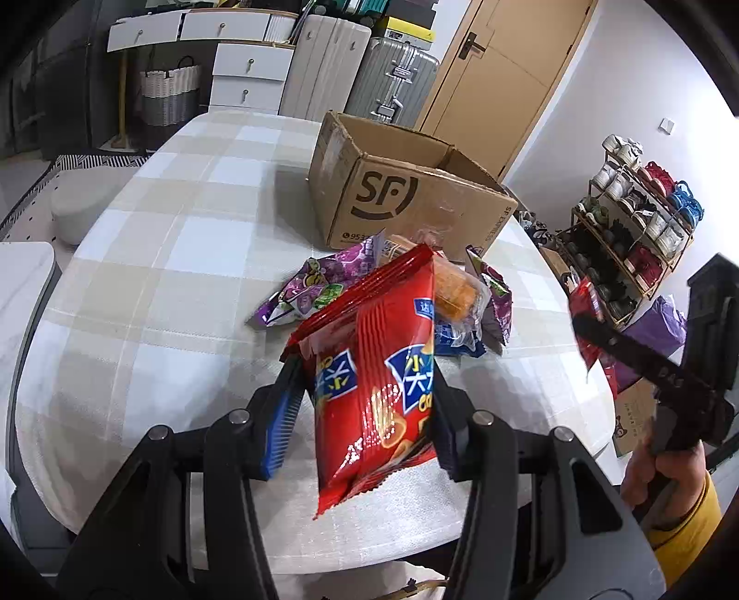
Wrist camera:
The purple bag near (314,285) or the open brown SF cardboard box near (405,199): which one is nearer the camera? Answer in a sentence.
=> Between the purple bag near (314,285) and the open brown SF cardboard box near (405,199), the lens is nearest to the purple bag.
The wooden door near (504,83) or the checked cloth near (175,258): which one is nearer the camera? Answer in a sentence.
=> Between the wooden door near (504,83) and the checked cloth near (175,258), the lens is nearest to the checked cloth.
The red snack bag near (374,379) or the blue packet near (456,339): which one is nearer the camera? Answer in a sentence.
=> Between the red snack bag near (374,379) and the blue packet near (456,339), the lens is nearest to the red snack bag.
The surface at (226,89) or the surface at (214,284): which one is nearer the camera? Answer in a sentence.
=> Between the surface at (226,89) and the surface at (214,284), the lens is nearest to the surface at (214,284).
